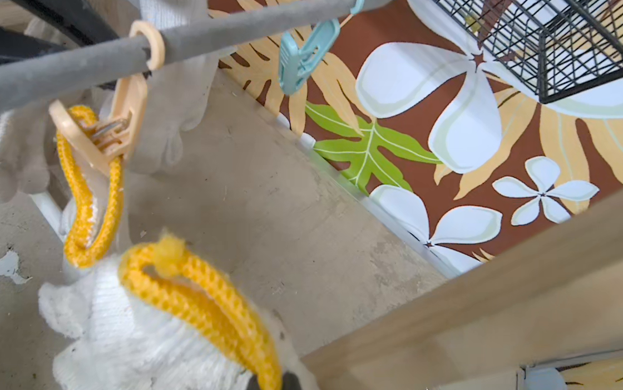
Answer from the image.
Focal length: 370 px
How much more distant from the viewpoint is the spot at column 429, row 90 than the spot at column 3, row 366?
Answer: 0.192 m
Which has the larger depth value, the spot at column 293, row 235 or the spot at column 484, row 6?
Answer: the spot at column 293, row 235
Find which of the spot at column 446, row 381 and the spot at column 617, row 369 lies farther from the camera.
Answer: the spot at column 617, row 369
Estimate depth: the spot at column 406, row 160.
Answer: 0.520 m
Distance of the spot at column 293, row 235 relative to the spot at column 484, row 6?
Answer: 0.295 m
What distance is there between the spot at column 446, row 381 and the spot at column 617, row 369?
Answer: 0.592 m
